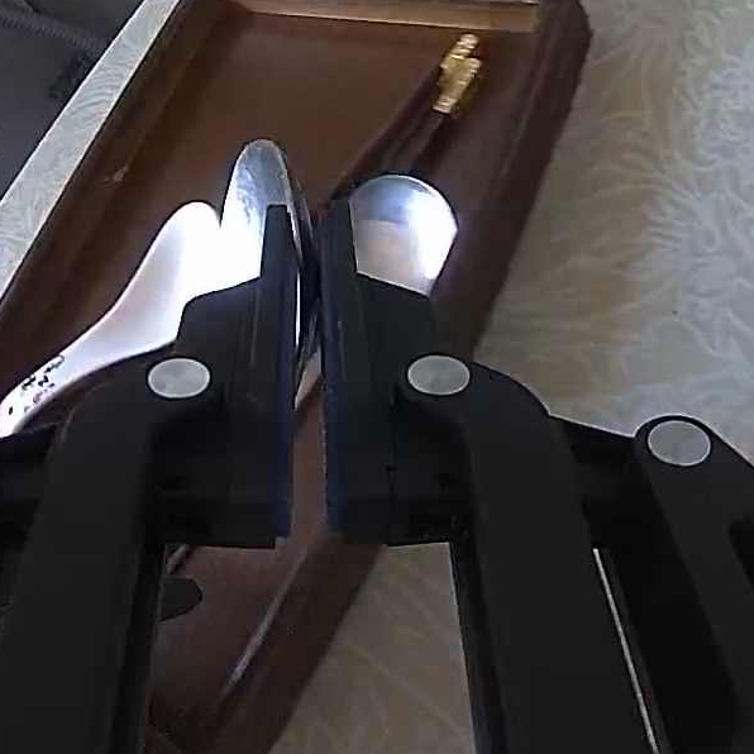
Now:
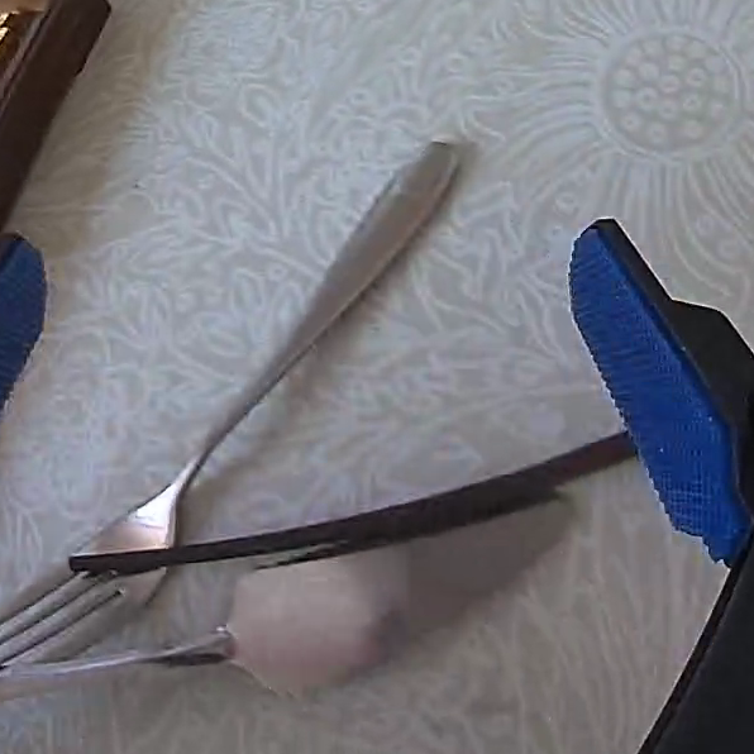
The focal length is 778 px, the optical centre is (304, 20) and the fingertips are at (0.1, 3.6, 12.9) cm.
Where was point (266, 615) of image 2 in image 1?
out of view
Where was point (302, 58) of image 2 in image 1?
out of view
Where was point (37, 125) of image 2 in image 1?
[523, 203]
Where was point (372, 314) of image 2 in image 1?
out of view
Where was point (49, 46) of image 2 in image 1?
[545, 99]
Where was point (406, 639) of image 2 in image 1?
out of view
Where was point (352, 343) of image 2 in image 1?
out of view
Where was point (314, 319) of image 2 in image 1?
out of view
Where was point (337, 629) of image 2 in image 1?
out of view
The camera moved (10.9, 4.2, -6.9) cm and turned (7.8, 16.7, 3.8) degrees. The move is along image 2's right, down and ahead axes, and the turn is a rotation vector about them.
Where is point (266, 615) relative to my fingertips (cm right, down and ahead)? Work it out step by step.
Same point in image 1: out of view, so can't triangulate
Depth ≈ 14.8 cm
Right of the camera ≈ -0.9 cm
Down from the camera ≈ 14.4 cm
From the fingertips = (right, down, depth) - fingertips = (-0.9, 14.4, 14.8) - (0.1, 3.6, 12.9) = (-1.0, 10.8, 1.9) cm
Between the fingers? no
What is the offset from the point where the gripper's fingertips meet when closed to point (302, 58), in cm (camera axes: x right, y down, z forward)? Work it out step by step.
Same point in image 1: out of view, so can't triangulate
Depth ≈ 27.7 cm
Right of the camera = (x - centre x) * depth / focal length = (302 - 304) * 27.7 / 778 = -0.1 cm
Down from the camera = (y - centre y) * depth / focal length = (58 - 20) * 27.7 / 778 = 1.4 cm
From the fingertips = (right, down, depth) - fingertips = (-0.1, 1.4, 27.7) - (0.1, 3.6, 12.9) = (-0.2, -2.2, 14.8) cm
Between the fingers? no
